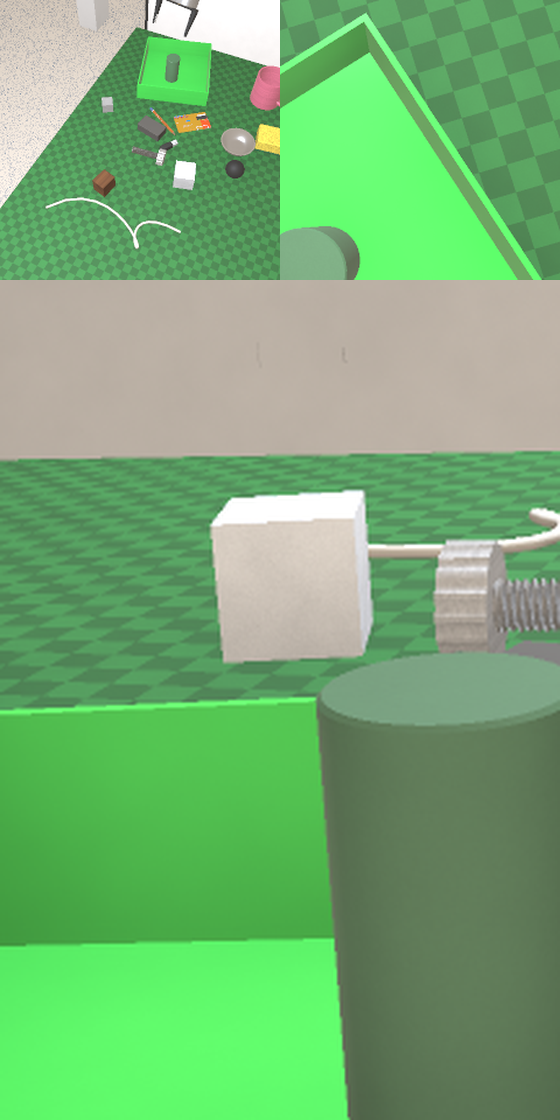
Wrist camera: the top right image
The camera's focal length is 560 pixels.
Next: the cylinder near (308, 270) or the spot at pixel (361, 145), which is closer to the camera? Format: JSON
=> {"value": "cylinder near (308, 270)"}
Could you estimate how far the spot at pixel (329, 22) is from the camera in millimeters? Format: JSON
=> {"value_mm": 313}
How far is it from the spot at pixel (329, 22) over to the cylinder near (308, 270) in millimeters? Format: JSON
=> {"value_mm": 152}
